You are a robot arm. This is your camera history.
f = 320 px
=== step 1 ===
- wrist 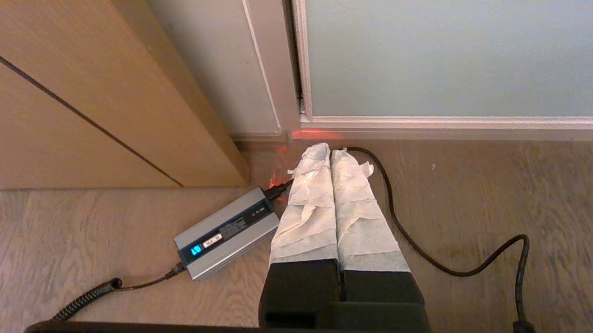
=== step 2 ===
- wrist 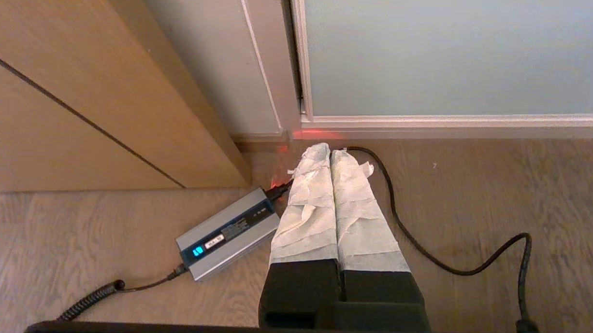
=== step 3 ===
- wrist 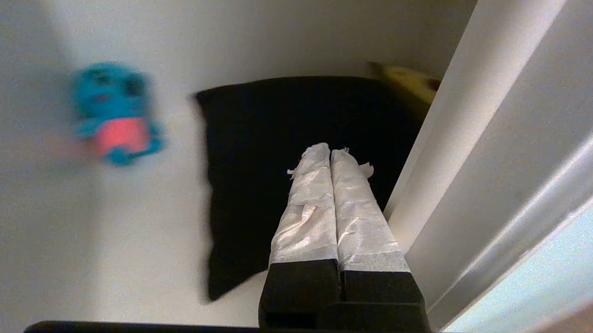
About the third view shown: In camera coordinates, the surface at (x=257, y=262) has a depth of 16.5 in.
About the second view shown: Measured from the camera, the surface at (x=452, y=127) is 26.8 in away.
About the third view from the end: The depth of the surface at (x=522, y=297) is 23.5 in.
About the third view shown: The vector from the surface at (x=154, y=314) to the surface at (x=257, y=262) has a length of 5.3 in.
